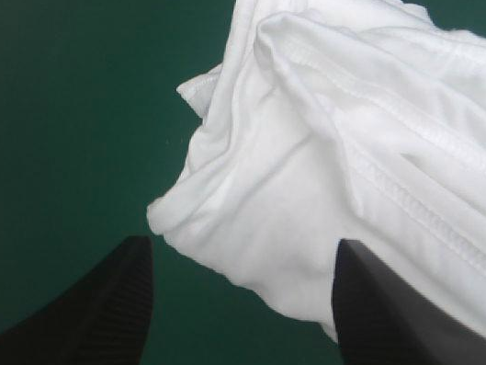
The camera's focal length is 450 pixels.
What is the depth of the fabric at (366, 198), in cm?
21.8
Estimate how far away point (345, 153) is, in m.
0.216
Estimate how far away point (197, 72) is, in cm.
30.2
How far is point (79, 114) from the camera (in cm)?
37.0
